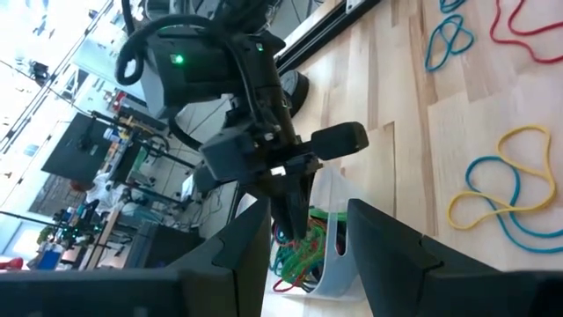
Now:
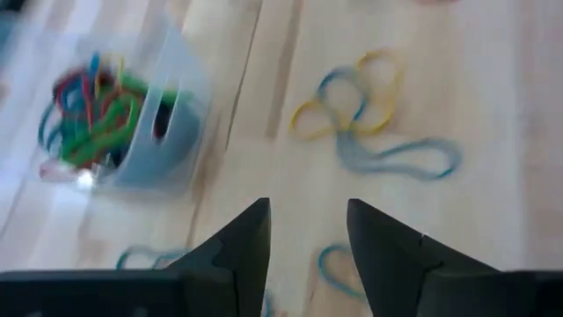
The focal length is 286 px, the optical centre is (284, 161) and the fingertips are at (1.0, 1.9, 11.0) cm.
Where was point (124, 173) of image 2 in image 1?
[323, 283]
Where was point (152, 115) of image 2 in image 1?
[333, 237]
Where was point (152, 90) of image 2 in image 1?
[330, 214]
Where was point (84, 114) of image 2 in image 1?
[291, 243]
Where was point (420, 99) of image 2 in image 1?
out of view
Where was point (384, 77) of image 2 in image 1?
[530, 154]
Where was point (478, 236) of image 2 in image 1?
out of view
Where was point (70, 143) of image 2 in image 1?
[287, 265]
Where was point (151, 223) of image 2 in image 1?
out of view
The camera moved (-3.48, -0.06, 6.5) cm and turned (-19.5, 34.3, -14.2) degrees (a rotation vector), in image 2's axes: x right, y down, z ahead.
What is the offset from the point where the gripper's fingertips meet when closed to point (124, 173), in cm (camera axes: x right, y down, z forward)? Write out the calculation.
Same point in image 1: (323, 283)
Lens distortion: small
With the camera's turn undone = (323, 283) rotated by (19.5, -34.3, 14.2) degrees = (124, 169)
Disparity in y = 169 - 173 = -4 px, too small to triangulate
Depth by eye ~ 17.9 cm
Right of the camera = (x - centre x) * depth / focal length = (124 - 284) * 17.9 / 286 = -10.0 cm
Down from the camera = (y - centre y) * depth / focal length = (173 - 161) * 17.9 / 286 = 0.8 cm
From the fingertips = (right, down, depth) - fingertips = (-10.0, 0.8, 17.9) - (1.0, 1.9, 11.0) = (-11.0, -1.1, 6.9) cm
Between the fingers? no
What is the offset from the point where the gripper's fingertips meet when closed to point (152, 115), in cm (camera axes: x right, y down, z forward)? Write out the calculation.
Same point in image 1: (333, 237)
Lens distortion: small, but the parallax is too slight for a reliable depth
Depth by eye ~ 19.3 cm
Right of the camera = (x - centre x) * depth / focal length = (152 - 284) * 19.3 / 286 = -8.9 cm
Down from the camera = (y - centre y) * depth / focal length = (115 - 161) * 19.3 / 286 = -3.1 cm
From the fingertips = (right, down, depth) - fingertips = (-8.9, -3.1, 19.3) - (1.0, 1.9, 11.0) = (-9.9, -5.0, 8.3) cm
Between the fingers? no
